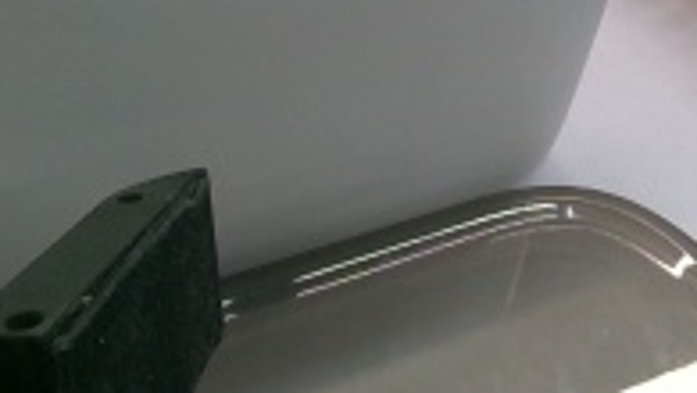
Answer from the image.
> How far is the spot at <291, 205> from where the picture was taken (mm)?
~148 mm
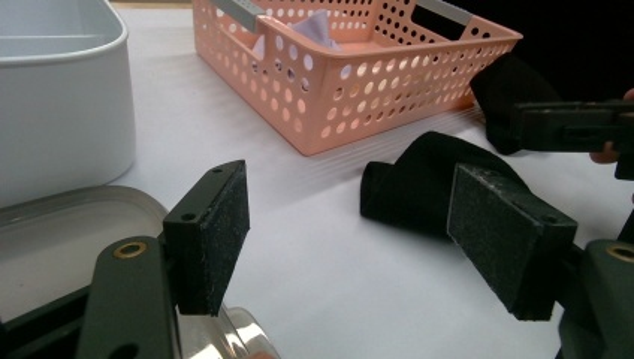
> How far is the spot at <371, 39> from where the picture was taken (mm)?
~482 mm
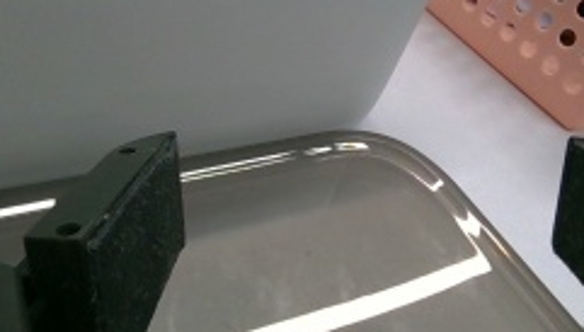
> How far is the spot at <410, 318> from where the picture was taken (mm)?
~154 mm
